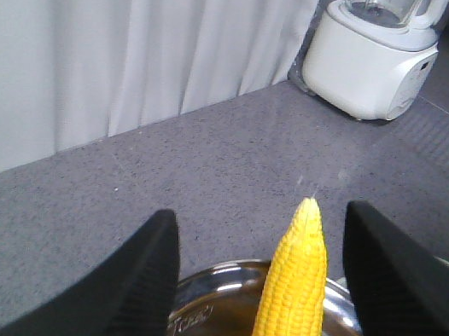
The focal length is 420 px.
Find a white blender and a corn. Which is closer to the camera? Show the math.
White blender: at (370, 59), depth ≈ 73.8 cm
Corn: at (290, 311), depth ≈ 27.4 cm
Compare the depths: 27.4 < 73.8
Answer: corn
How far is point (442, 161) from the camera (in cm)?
79.1
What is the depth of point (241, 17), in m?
0.689
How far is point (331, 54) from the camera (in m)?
0.781
